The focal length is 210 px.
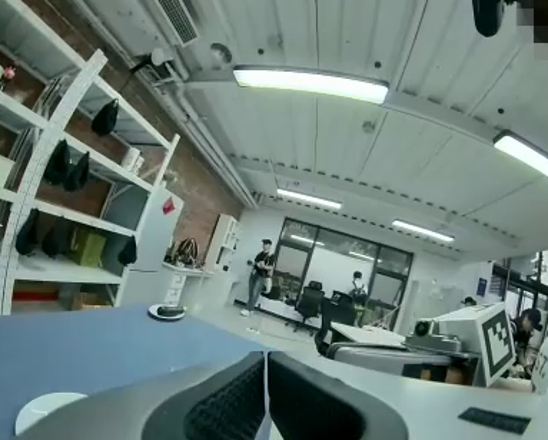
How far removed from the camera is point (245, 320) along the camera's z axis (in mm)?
3793

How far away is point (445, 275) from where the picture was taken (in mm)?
4492

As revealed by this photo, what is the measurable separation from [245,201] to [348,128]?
3225 mm

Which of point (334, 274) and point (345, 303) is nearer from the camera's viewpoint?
point (345, 303)

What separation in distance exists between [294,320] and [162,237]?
3.703m

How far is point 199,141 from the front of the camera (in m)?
2.845

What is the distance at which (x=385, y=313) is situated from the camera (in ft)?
15.124

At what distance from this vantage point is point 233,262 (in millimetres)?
5186

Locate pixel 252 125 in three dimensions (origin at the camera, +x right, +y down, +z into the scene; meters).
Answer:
(-0.290, -1.338, 2.955)

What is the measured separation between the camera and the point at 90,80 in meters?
0.948

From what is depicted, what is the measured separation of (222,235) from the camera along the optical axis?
4306 mm

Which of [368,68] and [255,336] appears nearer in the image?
[368,68]

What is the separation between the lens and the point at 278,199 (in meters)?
5.469

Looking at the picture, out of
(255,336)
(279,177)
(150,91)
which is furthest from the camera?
(279,177)

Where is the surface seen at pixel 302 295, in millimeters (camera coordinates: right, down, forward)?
(652, 1681, 4599)

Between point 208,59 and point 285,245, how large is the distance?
13.665 ft

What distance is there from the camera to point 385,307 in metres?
4.642

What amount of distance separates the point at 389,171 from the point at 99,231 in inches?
142.29

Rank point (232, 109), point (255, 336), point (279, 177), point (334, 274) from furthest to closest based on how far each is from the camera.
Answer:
1. point (334, 274)
2. point (279, 177)
3. point (255, 336)
4. point (232, 109)

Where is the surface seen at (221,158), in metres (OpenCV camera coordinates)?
(-0.816, -0.974, 3.294)

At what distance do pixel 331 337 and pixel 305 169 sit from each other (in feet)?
8.759

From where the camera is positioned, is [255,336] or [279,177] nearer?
[255,336]

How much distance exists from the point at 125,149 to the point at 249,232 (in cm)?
368.7
